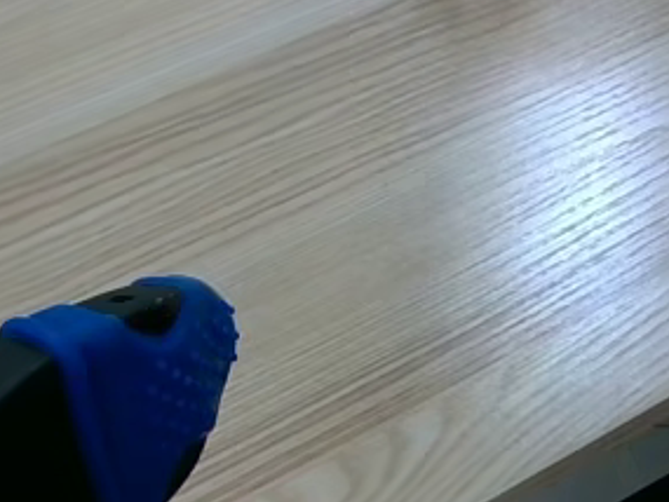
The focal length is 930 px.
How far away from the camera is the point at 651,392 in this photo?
26.1 cm

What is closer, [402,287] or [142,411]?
[142,411]

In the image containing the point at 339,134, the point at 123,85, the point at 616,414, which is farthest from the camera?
the point at 123,85

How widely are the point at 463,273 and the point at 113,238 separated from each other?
0.405 feet

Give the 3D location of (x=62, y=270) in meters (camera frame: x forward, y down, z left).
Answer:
(0.334, 0.007, 0.090)

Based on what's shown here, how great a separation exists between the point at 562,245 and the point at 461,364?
0.053 meters

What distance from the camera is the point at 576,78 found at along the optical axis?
1.093ft

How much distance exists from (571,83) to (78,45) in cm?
19.9

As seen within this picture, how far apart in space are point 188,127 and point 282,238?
66 mm

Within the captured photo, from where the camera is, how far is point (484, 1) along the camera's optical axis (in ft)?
1.196

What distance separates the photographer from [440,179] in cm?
32.1

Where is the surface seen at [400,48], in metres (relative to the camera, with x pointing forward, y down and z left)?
(0.360, -0.078, -0.026)

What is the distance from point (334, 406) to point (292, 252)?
2.36 inches

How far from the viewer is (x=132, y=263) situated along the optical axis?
33.0 centimetres

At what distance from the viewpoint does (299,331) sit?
0.300 m

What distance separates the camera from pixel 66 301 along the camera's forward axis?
0.326 meters

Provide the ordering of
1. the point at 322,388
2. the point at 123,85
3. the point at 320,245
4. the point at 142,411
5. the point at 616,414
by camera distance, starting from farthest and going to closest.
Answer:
1. the point at 123,85
2. the point at 320,245
3. the point at 322,388
4. the point at 616,414
5. the point at 142,411

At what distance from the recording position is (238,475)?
0.278 meters

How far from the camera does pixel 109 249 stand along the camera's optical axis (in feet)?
1.099

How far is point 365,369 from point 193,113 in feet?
0.430

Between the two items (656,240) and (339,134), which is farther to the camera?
(339,134)

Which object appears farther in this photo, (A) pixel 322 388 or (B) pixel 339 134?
(B) pixel 339 134

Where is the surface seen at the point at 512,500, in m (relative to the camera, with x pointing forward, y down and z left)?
(0.260, 0.072, -0.051)
